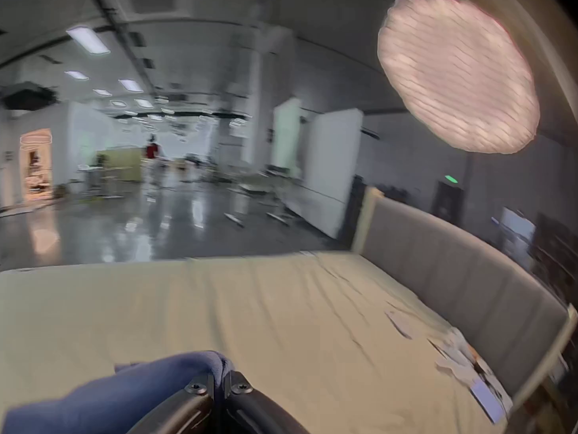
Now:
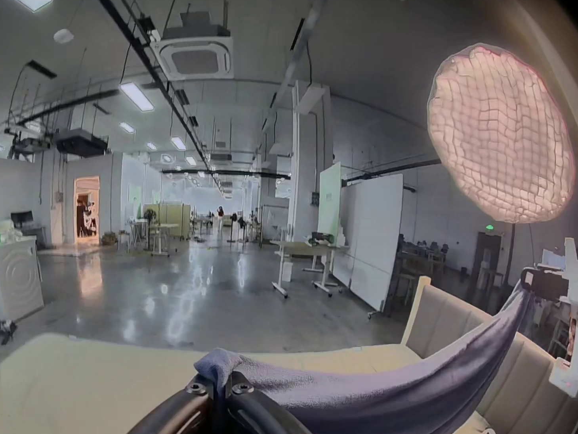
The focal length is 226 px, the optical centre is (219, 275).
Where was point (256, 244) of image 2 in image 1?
[212, 183]
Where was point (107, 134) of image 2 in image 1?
[57, 84]
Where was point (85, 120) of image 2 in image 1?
[33, 72]
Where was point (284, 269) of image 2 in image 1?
[239, 201]
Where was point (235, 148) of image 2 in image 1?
[191, 89]
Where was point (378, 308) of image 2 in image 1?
[332, 235]
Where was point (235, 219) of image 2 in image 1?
[191, 161]
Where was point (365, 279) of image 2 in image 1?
[319, 209]
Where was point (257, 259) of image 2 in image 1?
[213, 196]
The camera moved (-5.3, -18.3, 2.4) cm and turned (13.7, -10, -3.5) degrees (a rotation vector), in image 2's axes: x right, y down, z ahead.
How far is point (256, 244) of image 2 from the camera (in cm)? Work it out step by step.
Same point in image 1: (212, 183)
Lens distortion: small
Without the rotation = (212, 183) rotated by (-13.7, 10, 3.5) degrees = (255, 242)
Disparity in y = 242 − 244 = -2 px, too small to triangulate
Depth by eye ≈ 676.0 cm
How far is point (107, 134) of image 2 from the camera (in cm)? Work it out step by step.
Same point in image 1: (57, 84)
Lens distortion: too large to triangulate
Depth by eye ≈ 559.4 cm
